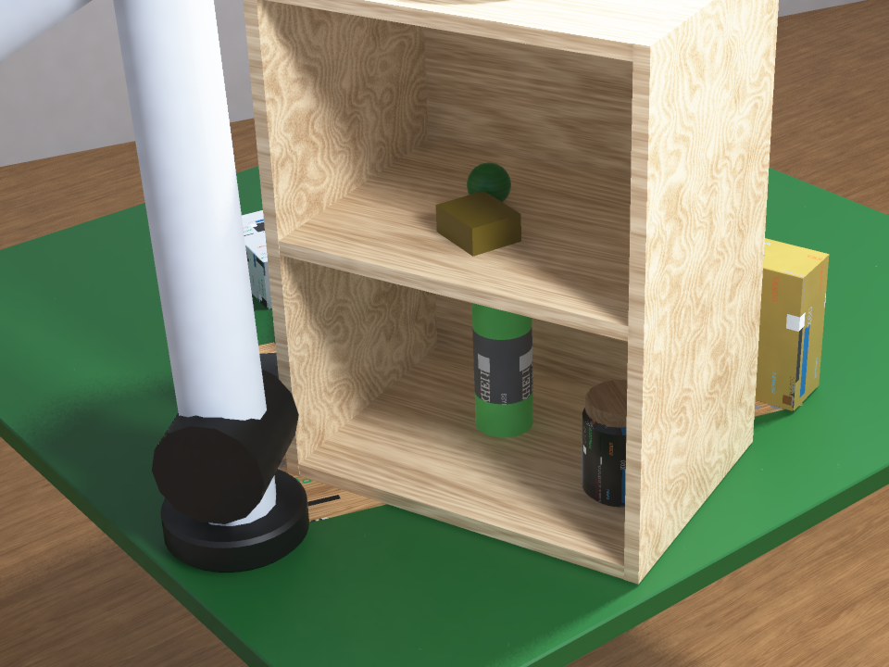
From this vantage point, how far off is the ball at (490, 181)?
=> approx. 168 cm
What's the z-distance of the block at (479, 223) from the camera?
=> approx. 161 cm
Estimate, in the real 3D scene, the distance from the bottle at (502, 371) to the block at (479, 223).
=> approx. 21 cm
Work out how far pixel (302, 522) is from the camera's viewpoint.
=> approx. 167 cm
